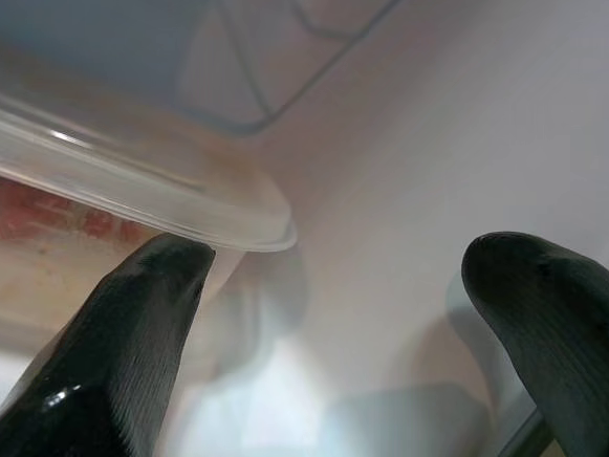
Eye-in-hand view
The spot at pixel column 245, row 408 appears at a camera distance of 5 inches.
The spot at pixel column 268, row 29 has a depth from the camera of 9 inches.
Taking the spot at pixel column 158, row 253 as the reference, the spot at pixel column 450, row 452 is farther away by 1 inch.
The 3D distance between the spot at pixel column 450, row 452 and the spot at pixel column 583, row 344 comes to 2 inches.
